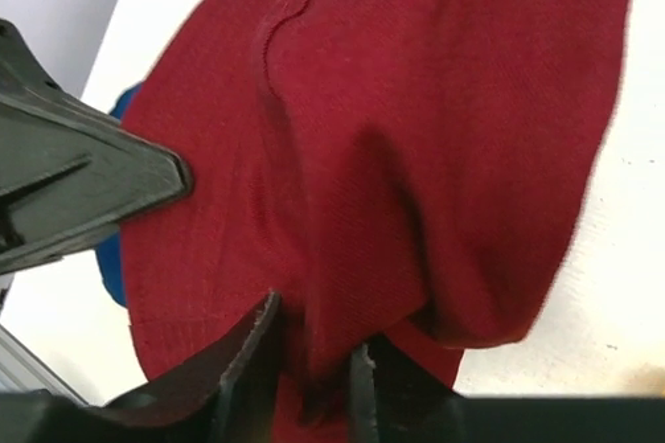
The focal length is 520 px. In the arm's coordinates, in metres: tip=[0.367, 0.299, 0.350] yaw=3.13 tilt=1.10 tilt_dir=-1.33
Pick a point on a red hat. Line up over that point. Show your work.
Red hat: pixel (386, 98)
Where the gripper would land: (310, 306)
Gap right in the image ≈ 0.035 m
Gap up in the image ≈ 0.043 m
Image right, in the arm's axes = (cos(yaw), sin(yaw)) = (cos(3.13), sin(3.13)) = (-1.000, 0.012)
Image up, in the arm's axes = (-sin(yaw), cos(yaw)) = (-0.012, -1.000)
Move = gap right × image right + gap up × image up = 0.035 × (-1.000, 0.012) + 0.043 × (-0.012, -1.000) = (-0.036, -0.043) m
Target = tip + move = (0.367, 0.299) + (-0.036, -0.043) = (0.331, 0.256) m
Distance to move = √((-0.036)² + (-0.043)²) = 0.056 m
Lined up before the move (within 0.02 m)? 0.056 ≥ 0.02, so no
